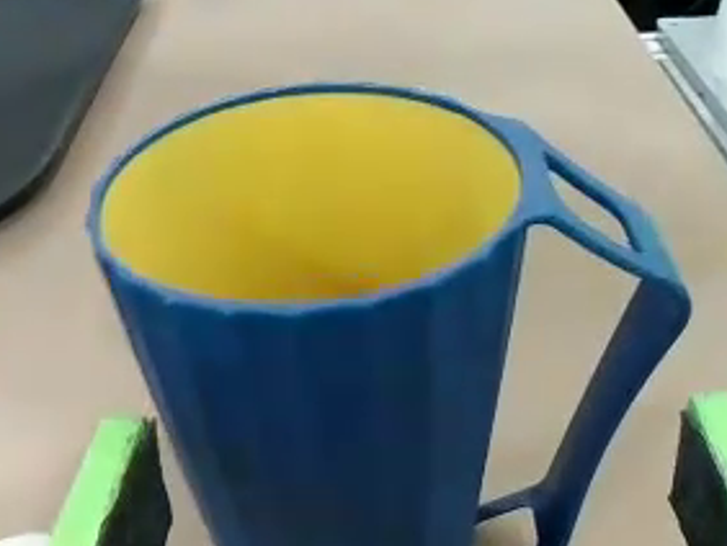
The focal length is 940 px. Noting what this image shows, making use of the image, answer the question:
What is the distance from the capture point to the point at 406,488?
16.2cm

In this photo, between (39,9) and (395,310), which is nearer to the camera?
(395,310)

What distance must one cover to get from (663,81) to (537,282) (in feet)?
0.599

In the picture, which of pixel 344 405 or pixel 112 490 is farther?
pixel 344 405

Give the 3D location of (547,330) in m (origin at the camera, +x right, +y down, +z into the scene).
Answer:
(0.060, 0.020, 0.303)

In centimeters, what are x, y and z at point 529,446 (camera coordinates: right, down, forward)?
(4.7, 5.0, 26.2)

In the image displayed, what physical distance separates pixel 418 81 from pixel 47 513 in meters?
0.297

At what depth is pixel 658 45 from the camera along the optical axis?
2.637ft

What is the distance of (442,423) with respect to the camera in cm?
15.5

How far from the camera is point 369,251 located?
19.3 cm

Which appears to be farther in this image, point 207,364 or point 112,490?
point 207,364

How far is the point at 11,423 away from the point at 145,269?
147mm

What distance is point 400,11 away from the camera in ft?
1.790

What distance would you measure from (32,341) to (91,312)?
2.4 centimetres

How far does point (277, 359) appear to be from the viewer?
13.7 cm

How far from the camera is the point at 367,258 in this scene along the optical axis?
194 mm

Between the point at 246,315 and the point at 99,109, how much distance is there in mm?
365

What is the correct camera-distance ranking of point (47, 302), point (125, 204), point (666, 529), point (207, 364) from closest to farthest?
1. point (207, 364)
2. point (125, 204)
3. point (666, 529)
4. point (47, 302)

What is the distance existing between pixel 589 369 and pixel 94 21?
1.365 feet

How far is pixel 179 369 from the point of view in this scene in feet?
0.482

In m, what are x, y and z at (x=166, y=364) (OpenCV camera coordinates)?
(-0.032, 0.015, 0.148)

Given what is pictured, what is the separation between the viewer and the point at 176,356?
14.4 centimetres

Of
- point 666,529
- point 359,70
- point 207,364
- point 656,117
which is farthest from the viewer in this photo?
point 359,70
